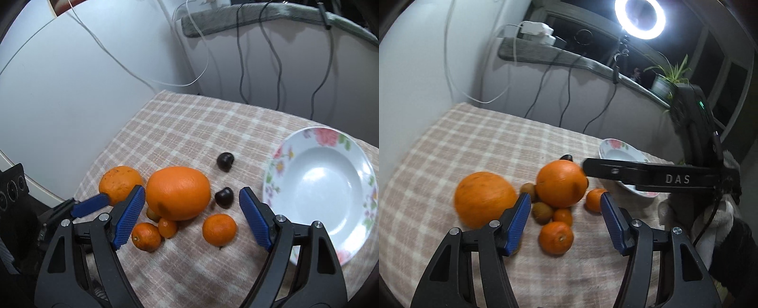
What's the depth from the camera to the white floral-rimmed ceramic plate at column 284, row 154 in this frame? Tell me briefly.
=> 14.8 cm or so.
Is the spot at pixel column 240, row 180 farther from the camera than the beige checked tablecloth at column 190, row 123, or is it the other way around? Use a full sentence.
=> The beige checked tablecloth at column 190, row 123 is the farther one.
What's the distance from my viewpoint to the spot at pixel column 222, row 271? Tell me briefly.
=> Roughly 11.8 cm.
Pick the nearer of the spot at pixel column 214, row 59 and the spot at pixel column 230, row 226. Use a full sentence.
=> The spot at pixel column 230, row 226 is the nearer one.
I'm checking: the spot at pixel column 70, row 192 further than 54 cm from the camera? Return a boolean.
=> false
